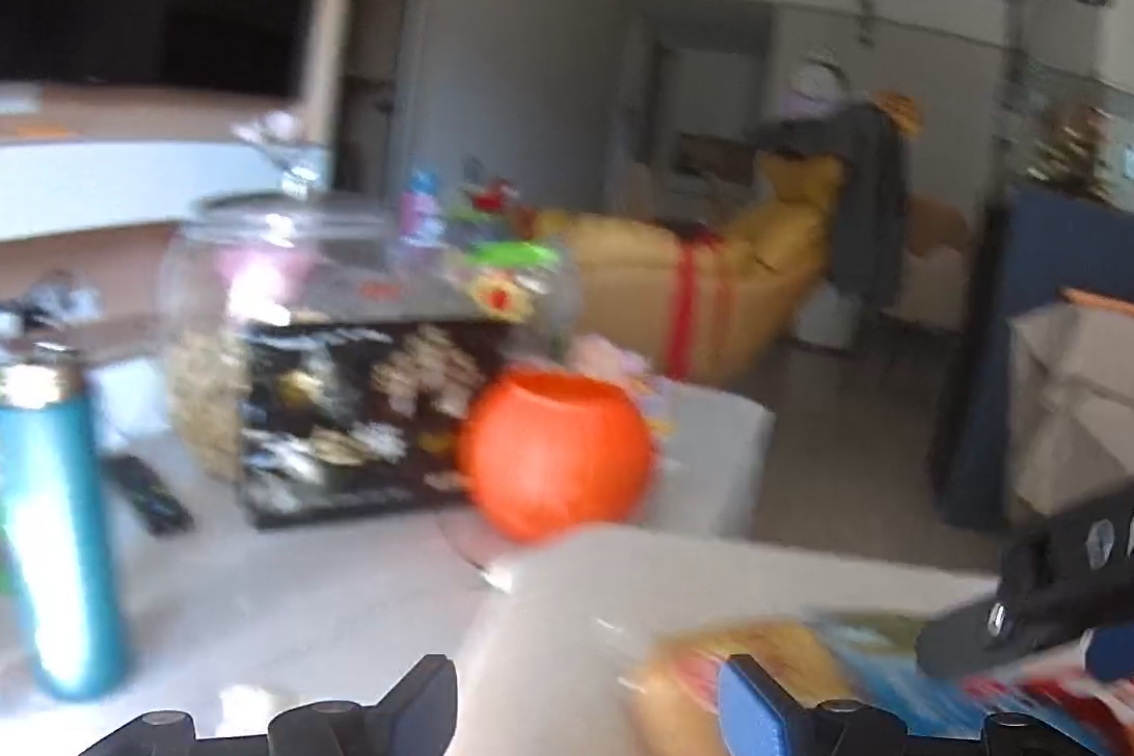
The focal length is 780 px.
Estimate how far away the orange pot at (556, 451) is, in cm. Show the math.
True size ≈ 14.8 cm
Edges: (463, 470), (647, 426)
Apparent size = √((647 − 463)² + (470 − 426)²) = 189 px
Depth = focal length × true size ÷ apparent size = 780 × 14.8 ÷ 189 = 61.1 cm
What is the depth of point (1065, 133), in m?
1.601
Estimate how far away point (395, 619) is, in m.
0.511
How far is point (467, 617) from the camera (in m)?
0.524
